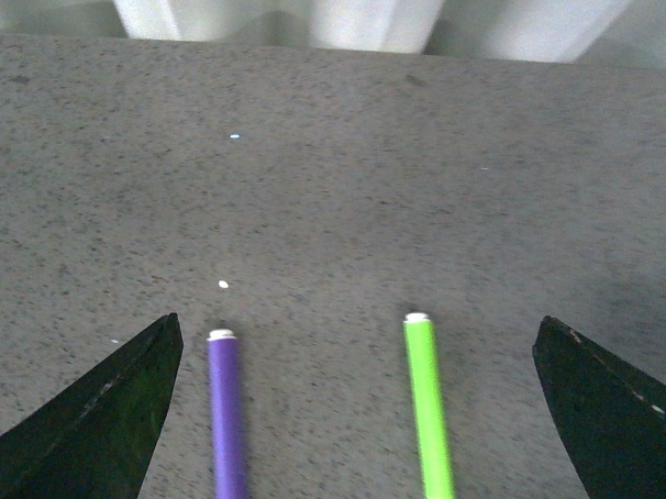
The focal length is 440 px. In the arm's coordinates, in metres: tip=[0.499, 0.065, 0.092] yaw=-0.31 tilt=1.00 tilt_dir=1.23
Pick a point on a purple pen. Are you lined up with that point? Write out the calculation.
Purple pen: pixel (228, 428)
Spot straight below the gripper: (309, 411)
Gap right in the image ≈ -0.044 m
Gap up in the image ≈ -0.011 m
Image right, in the arm's axes = (cos(yaw), sin(yaw)) = (cos(-0.31), sin(-0.31)) = (0.952, -0.305)
Image up, in the arm's axes = (-sin(yaw), cos(yaw)) = (0.305, 0.952)
Move = gap right · image right + gap up · image up = -0.044 · (0.952, -0.305) + (-0.011) · (0.305, 0.952) = (-0.045, 0.003) m
Goal = tip + move = (0.499, 0.065) + (-0.045, 0.003) = (0.454, 0.068) m
Distance to move = √((-0.045)² + 0.003²) = 0.045 m
Lined up (within 0.02 m)? 0.045 ≥ 0.02, so no
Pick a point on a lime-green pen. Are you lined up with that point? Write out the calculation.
Lime-green pen: pixel (435, 461)
Spot straight below the gripper: (309, 411)
Gap right in the image ≈ 0.068 m
Gap up in the image ≈ -0.025 m
Image right, in the arm's axes = (cos(yaw), sin(yaw)) = (cos(-0.31), sin(-0.31)) = (0.952, -0.305)
Image up, in the arm's axes = (-sin(yaw), cos(yaw)) = (0.305, 0.952)
Move = gap right · image right + gap up · image up = 0.068 · (0.952, -0.305) + (-0.025) · (0.305, 0.952) = (0.057, -0.045) m
Goal = tip + move = (0.499, 0.065) + (0.057, -0.045) = (0.556, 0.020) m
Distance to move = √(0.057² + (-0.045)²) = 0.073 m
Lined up (within 0.02 m)? 0.073 ≥ 0.02, so no
